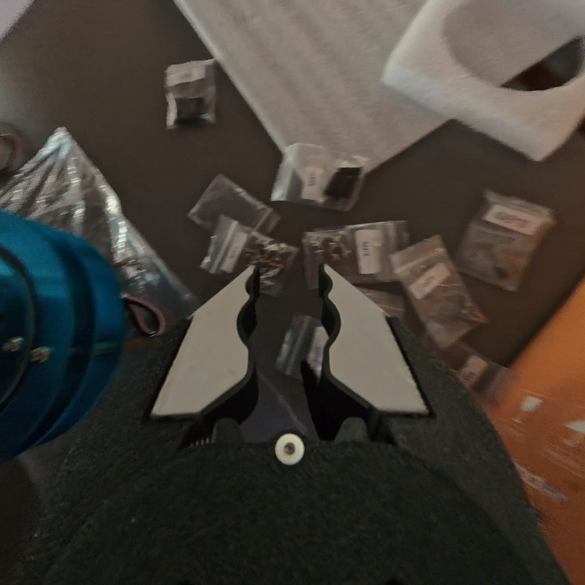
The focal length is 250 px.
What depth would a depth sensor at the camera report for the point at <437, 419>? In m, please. 0.061 m
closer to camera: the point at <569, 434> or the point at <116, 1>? The point at <569, 434>
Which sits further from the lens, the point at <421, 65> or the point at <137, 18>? The point at <137, 18>
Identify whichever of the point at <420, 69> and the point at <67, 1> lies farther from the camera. The point at <67, 1>
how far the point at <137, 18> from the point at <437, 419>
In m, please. 0.358 m
